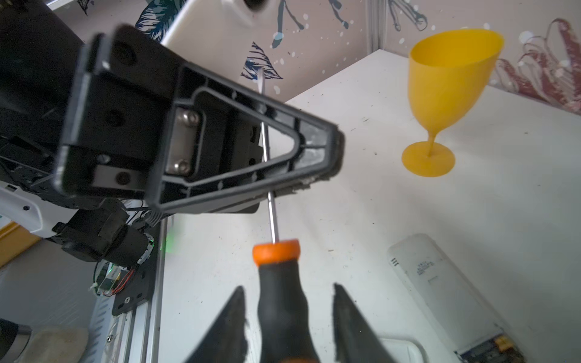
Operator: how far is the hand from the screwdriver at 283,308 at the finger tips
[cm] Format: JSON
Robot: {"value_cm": 2.9}
